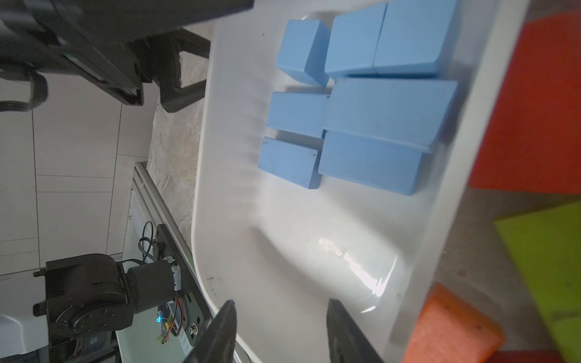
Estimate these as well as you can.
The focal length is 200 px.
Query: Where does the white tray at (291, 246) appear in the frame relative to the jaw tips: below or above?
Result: above
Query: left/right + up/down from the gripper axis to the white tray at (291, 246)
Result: right: 0.8 centimetres, down: 3.8 centimetres
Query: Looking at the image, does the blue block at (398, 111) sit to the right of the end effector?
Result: yes
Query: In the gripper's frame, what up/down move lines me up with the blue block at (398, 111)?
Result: up: 7.6 centimetres
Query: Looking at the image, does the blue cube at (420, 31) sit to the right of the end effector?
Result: yes
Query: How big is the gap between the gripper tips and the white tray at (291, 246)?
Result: roughly 9.4 centimetres
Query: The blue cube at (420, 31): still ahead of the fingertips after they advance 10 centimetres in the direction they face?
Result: no
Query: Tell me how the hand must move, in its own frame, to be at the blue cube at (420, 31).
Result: right: 6.5 centimetres, up: 10.9 centimetres, forward: 5.7 centimetres
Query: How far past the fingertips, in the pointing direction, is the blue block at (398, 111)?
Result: roughly 5.1 centimetres
